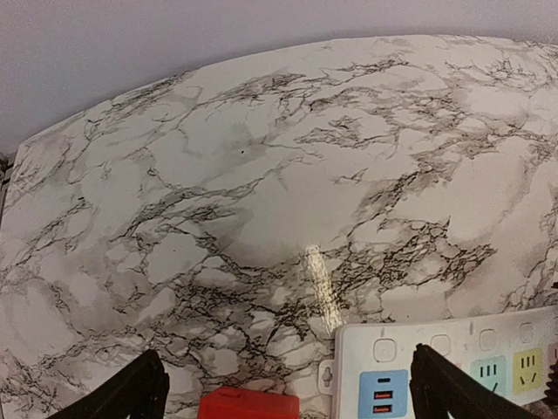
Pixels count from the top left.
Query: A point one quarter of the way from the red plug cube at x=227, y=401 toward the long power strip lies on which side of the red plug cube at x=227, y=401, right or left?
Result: right
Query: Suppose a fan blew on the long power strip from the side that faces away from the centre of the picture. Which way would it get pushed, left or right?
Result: left
